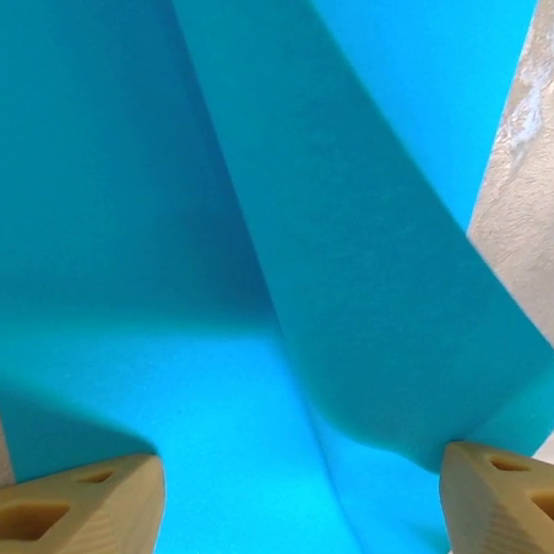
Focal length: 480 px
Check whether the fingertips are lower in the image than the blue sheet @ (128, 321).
yes
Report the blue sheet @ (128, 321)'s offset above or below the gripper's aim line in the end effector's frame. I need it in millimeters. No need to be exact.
35 mm up
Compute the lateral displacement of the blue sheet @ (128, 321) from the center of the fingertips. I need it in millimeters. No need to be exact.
26 mm to the left
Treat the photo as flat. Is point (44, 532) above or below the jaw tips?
below
